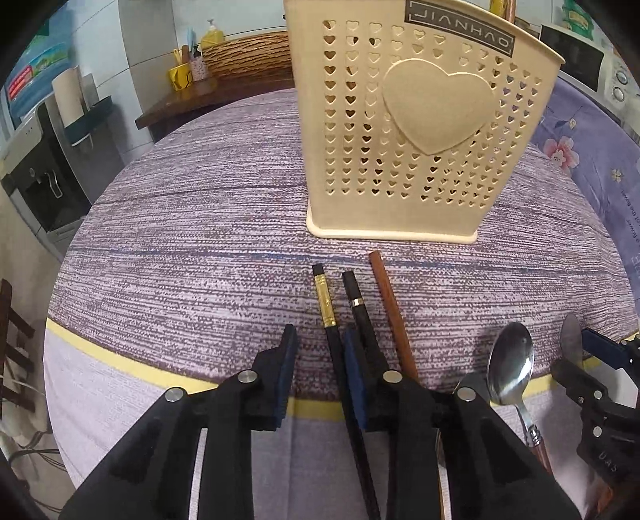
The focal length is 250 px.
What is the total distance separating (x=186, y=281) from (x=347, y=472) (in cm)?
15.1

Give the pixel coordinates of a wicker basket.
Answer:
(248, 55)

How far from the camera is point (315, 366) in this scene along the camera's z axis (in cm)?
12.0

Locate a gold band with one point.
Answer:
[326,303]

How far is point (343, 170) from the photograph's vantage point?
0.411 ft

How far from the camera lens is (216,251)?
0.537ft

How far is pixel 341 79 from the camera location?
0.08 meters

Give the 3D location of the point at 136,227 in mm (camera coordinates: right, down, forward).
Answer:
(-178, -40, 185)

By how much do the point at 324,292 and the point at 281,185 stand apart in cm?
11.3

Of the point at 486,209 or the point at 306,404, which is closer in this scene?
the point at 306,404

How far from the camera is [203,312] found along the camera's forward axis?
13.7cm

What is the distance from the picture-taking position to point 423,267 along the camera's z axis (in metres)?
0.15

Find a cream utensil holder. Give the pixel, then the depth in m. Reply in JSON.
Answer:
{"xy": [420, 132], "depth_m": 0.098}

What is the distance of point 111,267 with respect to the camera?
159 millimetres

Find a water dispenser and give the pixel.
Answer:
[43,168]

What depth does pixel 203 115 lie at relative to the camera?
34.1 centimetres

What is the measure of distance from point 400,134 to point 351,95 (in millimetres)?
31

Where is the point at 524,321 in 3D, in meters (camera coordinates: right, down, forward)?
(0.143, 0.037, 0.125)

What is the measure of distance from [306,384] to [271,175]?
17.9 cm

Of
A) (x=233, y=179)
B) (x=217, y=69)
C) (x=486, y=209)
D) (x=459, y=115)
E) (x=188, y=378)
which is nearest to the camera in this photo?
(x=459, y=115)

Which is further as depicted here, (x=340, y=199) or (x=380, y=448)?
(x=340, y=199)
